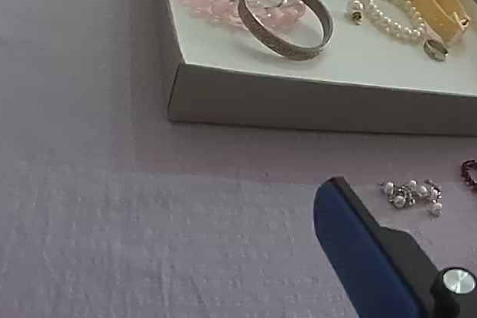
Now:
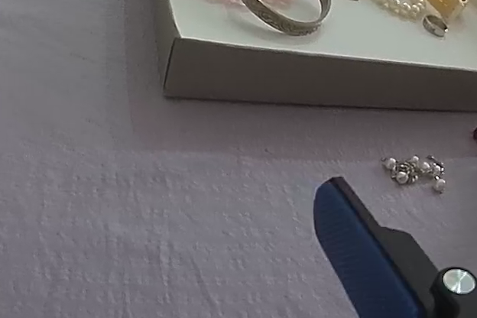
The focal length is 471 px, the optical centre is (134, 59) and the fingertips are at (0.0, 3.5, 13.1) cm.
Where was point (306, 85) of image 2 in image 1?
[307, 111]
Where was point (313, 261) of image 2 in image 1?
[309, 282]
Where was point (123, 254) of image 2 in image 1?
[125, 273]
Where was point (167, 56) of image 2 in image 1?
[170, 80]
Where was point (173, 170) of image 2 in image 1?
[175, 193]
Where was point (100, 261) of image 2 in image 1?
[102, 279]
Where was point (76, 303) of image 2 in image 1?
out of view
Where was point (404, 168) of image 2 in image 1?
[401, 192]
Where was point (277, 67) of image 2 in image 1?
[278, 92]
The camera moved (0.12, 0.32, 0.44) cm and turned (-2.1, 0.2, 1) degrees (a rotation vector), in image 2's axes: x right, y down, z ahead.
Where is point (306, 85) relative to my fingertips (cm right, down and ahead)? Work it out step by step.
Same point in image 1: (307, 111)
Lens distortion: small
With the camera's turn undone = (307, 111) rotated by (2.1, -0.2, -1) degrees = (305, 91)
Shift in y = 91 − 85 = 6 px, too small to triangulate
Depth by eye ≈ 21.6 cm
Right of the camera ≈ 8.3 cm
Down from the camera ≈ 1.3 cm
From the fingertips = (right, down, depth) − fingertips = (8.3, 1.3, 21.6) − (0.0, 3.5, 13.1) = (8.3, -2.2, 8.5) cm
Between the fingers? no
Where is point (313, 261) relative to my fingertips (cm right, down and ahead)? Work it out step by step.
Same point in image 1: (309, 282)
Lens distortion: too large to triangulate
Depth by eye ≈ 16.1 cm
Right of the camera ≈ 7.0 cm
Down from the camera ≈ 7.8 cm
From the fingertips = (right, down, depth) − fingertips = (7.0, 7.8, 16.1) − (0.0, 3.5, 13.1) = (7.0, 4.3, 3.0) cm
Between the fingers? no
